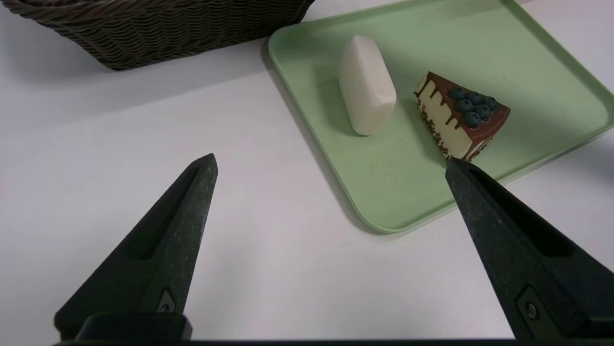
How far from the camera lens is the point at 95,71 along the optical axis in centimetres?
32.2

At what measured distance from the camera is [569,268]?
0.233 feet

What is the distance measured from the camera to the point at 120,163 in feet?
0.921

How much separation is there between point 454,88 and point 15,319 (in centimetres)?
41.0

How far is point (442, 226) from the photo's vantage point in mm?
291

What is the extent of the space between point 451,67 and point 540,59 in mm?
139

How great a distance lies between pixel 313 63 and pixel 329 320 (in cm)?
27.1

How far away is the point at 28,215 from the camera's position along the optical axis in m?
0.252

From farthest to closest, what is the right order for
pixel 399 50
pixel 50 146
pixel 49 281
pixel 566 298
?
pixel 399 50 → pixel 50 146 → pixel 49 281 → pixel 566 298

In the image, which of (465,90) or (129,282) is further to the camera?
(465,90)

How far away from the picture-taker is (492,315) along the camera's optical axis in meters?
0.260

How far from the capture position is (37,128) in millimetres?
286

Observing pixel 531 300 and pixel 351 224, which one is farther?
pixel 351 224

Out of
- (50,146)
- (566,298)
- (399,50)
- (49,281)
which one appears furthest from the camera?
(399,50)

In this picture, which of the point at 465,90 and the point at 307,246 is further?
the point at 465,90

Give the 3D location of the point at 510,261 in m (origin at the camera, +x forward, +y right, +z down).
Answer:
(0.084, 0.056, 0.024)

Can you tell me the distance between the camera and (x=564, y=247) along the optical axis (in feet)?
0.253

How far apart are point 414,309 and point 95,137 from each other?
326 mm

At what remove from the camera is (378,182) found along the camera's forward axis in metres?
0.302

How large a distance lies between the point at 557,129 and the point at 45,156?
21.26 inches

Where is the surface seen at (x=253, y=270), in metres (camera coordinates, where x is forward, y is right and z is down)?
(0.254, -0.043, 0.078)

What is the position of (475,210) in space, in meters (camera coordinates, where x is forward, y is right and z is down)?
(0.103, 0.056, 0.012)

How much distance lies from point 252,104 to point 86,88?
0.552ft
